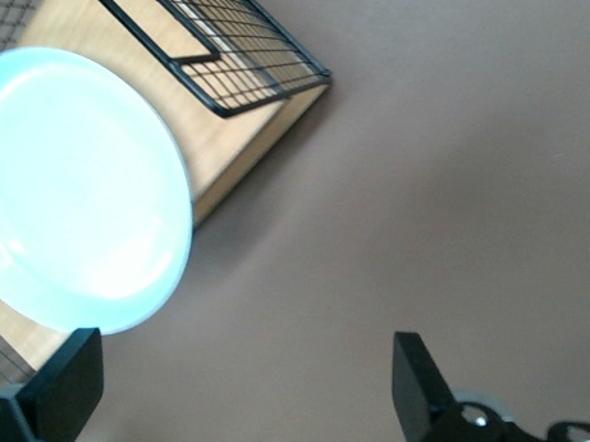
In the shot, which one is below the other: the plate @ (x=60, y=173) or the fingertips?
The fingertips
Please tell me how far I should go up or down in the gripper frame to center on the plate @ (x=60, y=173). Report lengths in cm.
Up 3.3 cm
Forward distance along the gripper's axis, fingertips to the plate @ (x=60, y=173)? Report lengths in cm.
About 16.6 cm
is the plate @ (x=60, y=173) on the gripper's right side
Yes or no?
No
